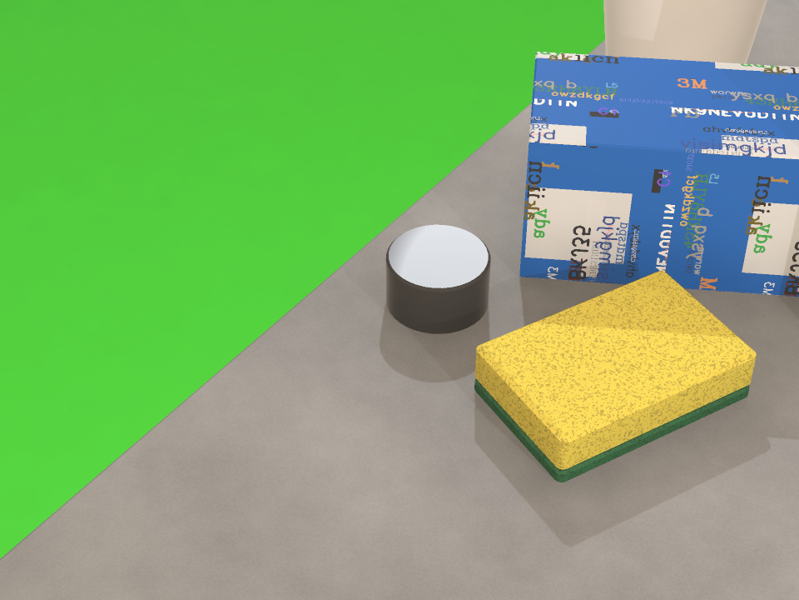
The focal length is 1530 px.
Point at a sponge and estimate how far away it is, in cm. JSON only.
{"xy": [612, 374], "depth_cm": 57.6}
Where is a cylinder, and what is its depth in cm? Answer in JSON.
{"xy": [438, 279], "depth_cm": 61.6}
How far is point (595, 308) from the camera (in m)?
0.60
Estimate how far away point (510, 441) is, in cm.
58.3
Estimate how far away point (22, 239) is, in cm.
215.5
